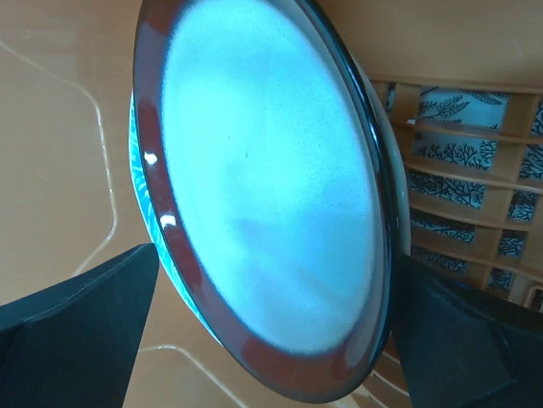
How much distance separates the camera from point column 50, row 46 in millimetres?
229mm
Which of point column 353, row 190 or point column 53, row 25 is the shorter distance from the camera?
point column 353, row 190
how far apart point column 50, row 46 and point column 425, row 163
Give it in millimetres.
227mm
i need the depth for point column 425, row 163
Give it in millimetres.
154mm
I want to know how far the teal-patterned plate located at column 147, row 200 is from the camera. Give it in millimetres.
242mm
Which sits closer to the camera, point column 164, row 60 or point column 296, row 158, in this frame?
point column 296, row 158
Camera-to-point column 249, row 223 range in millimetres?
186mm
